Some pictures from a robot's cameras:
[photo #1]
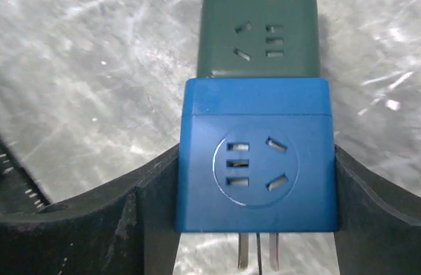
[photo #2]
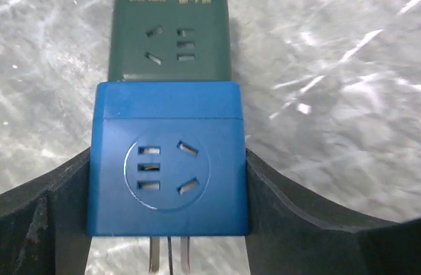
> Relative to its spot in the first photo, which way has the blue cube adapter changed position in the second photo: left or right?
Left
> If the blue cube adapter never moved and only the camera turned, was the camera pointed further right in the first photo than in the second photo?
No
